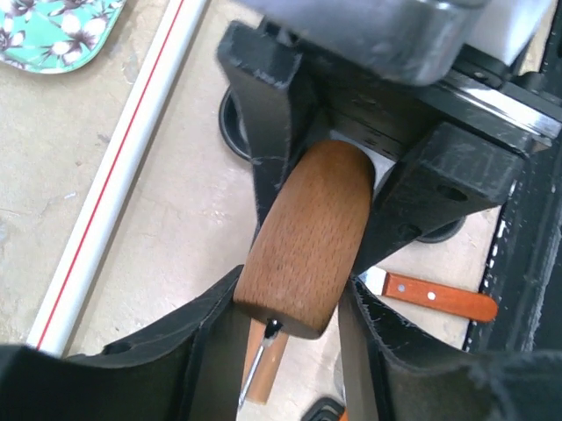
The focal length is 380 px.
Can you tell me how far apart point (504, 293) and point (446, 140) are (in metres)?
0.35

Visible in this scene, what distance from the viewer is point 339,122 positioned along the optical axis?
0.394 ft

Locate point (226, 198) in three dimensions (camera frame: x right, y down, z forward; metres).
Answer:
(-0.046, -0.010, 0.333)

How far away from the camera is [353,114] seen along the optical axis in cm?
10.8

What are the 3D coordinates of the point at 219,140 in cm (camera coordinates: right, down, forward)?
(-5.3, -6.1, 33.5)

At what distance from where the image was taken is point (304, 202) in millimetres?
111

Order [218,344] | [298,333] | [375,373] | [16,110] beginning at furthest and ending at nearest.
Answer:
1. [16,110]
2. [298,333]
3. [218,344]
4. [375,373]

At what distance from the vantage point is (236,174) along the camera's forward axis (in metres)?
0.34

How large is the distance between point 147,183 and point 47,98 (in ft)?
0.34

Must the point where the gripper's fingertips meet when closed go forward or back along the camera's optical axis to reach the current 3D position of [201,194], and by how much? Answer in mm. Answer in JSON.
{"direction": "forward", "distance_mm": 182}

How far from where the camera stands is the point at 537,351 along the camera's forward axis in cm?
35.2

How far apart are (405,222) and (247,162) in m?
0.23

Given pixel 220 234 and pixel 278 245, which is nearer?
pixel 278 245

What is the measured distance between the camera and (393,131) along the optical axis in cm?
10.3

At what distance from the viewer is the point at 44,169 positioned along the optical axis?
317 millimetres

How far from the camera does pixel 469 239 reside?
359 millimetres

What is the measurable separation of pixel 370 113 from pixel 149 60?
0.845ft

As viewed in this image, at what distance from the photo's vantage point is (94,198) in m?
0.29

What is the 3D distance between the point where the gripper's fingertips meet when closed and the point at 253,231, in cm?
18.8

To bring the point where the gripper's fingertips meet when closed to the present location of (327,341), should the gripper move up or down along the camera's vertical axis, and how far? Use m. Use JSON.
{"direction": "down", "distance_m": 0.092}

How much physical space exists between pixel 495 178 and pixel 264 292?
63mm

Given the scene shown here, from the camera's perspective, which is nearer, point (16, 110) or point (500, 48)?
point (500, 48)

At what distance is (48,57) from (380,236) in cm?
32.0

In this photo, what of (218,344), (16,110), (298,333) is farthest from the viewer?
(16,110)

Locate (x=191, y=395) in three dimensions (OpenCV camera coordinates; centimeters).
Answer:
(-1.7, 3.5, 7.2)

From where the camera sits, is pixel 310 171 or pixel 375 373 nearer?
pixel 375 373

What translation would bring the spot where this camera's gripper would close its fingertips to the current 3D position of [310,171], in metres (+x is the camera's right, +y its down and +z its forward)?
(0.004, -0.038, -0.031)
